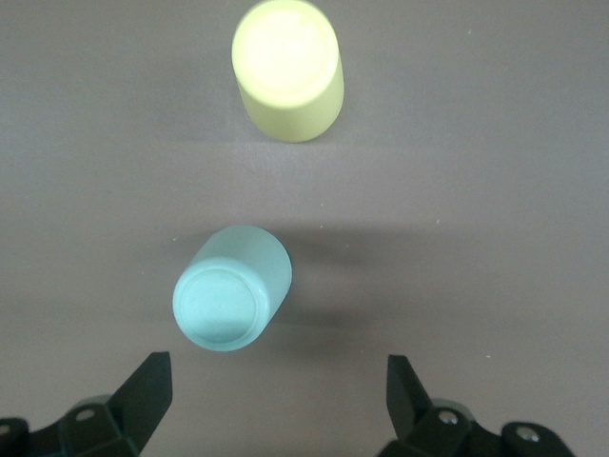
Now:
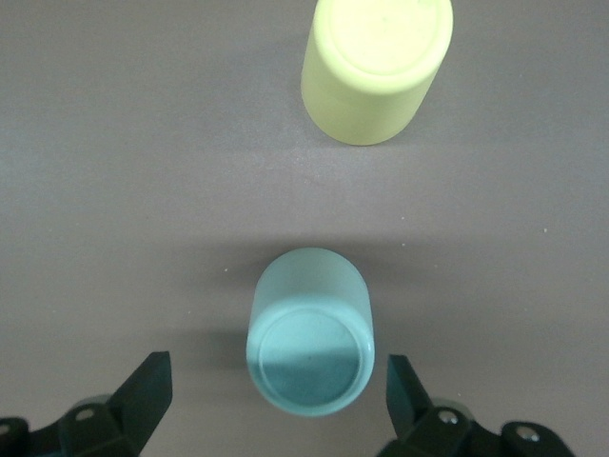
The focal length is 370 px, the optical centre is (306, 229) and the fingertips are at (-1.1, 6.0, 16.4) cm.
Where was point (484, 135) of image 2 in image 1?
[392, 140]
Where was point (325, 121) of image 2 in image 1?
[257, 122]
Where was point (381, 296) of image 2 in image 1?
[302, 270]
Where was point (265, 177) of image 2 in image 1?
[210, 164]
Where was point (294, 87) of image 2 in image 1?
[236, 89]
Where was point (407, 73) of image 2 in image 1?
[302, 95]
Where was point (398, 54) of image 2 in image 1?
[294, 80]
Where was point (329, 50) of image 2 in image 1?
[242, 75]
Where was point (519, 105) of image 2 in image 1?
[421, 116]
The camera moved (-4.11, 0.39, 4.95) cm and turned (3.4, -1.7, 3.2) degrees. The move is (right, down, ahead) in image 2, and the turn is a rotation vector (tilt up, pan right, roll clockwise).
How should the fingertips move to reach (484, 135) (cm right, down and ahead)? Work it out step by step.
Same point in image 1: (392, 140)
Lens distortion: small
Corrected for the turn = (392, 140) rotated by (-3.4, 1.7, -3.2) degrees = (398, 157)
Disparity in x = 398 - 484 = -86 px
Pixels from centre = 398 - 306 = 92 px
Depth = (focal length × move right - pixels from centre × move ahead) / disparity = (370 × (-4.11) - 92 × 4.95) / (-86) = (-1520.7 - 455.4) / (-86) = -1976.1 / (-86) = 23.0 cm
Right of the camera = (x - centre x) × depth / focal length = (484 - 306) × 23.0 / 370 = 11.1 cm
Down from the camera = (y - centre y) × depth / focal length = (135 - 229) × 23.0 / 370 = -5.8 cm
Offset = (right, down, depth) - fingertips = (11.1, -5.8, 23.0) - (-1.1, 6.0, 16.4) = (12.2, -11.8, 6.6) cm
Between the fingers? no
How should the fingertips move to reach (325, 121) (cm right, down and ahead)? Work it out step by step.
Same point in image 1: (257, 122)
Lens distortion: small
Corrected for the turn = (257, 122) rotated by (-3.4, 1.7, -3.2) degrees = (264, 148)
Disparity in x = 264 - 325 = -61 px
Pixels from centre = 264 - 306 = -42 px
Depth = (focal length × move right - pixels from centre × move ahead) / disparity = (370 × (-4.11) - (-42) × 4.95) / (-61) = (-1520.7 - (-207.9)) / (-61) = -1312.8 / (-61) = 21.5 cm
Right of the camera = (x - centre x) × depth / focal length = (325 - 306) × 21.5 / 370 = 1.1 cm
Down from the camera = (y - centre y) × depth / focal length = (121 - 229) × 21.5 / 370 = -6.3 cm
Offset = (right, down, depth) - fingertips = (1.1, -6.3, 21.5) - (-1.1, 6.0, 16.4) = (2.2, -12.3, 5.1) cm
Between the fingers? no
